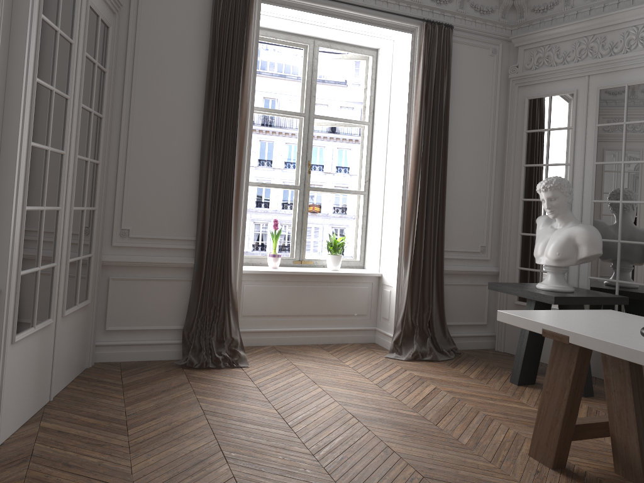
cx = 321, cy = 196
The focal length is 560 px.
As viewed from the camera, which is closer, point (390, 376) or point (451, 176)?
point (390, 376)

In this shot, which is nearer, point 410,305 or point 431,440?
point 431,440

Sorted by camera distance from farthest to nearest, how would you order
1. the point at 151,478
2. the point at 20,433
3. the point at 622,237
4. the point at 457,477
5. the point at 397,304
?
the point at 397,304
the point at 622,237
the point at 20,433
the point at 457,477
the point at 151,478

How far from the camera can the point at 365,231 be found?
5.83m

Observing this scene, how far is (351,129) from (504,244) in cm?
382

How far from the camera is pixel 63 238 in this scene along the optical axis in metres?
3.40

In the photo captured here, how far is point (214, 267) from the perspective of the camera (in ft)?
14.7

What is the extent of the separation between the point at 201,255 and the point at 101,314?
0.87 metres

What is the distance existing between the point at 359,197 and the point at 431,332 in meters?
1.63

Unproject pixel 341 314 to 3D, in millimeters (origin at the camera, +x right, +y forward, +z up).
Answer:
(186, 5388, -1148)

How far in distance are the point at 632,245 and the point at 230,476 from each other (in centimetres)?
370

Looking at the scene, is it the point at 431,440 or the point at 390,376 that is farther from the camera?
the point at 390,376

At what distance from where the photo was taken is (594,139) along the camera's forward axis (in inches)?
192

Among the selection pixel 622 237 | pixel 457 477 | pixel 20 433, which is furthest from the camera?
pixel 622 237

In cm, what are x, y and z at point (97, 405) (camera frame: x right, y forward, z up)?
(-135, 334, -126)

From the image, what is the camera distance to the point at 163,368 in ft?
13.8

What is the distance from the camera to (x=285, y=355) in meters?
4.79

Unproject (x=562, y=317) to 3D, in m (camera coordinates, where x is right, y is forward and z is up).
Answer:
(1.35, 3.13, -0.68)

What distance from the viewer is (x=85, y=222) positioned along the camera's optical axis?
151 inches

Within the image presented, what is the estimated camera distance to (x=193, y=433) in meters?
3.03

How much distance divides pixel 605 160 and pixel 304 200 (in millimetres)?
2764

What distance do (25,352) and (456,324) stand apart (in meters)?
3.83

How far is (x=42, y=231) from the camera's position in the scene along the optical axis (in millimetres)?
3065
